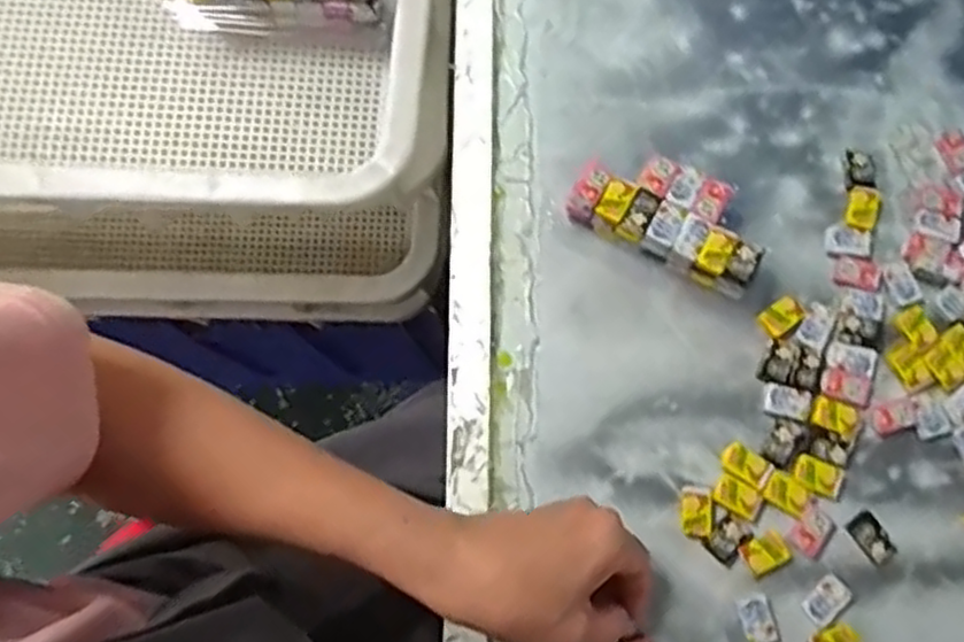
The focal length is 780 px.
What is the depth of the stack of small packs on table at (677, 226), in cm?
47.5
